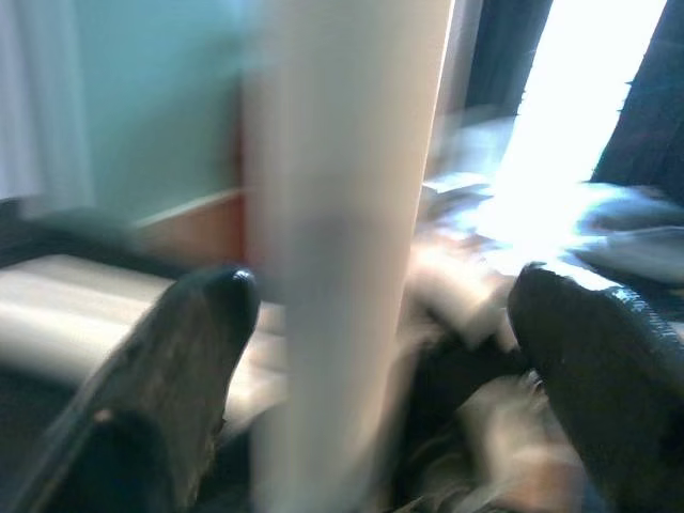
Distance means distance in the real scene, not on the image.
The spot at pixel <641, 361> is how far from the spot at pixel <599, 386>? about 0.3 in
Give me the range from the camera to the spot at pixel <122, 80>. about 32.9 in
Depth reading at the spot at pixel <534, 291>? about 3.7 in
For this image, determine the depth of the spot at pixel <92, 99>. about 31.7 in
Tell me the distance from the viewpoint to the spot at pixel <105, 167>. about 33.5 in
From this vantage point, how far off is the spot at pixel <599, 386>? about 2.7 in
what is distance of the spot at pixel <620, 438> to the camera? about 2.6 in
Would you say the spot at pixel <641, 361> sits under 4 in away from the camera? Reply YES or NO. YES
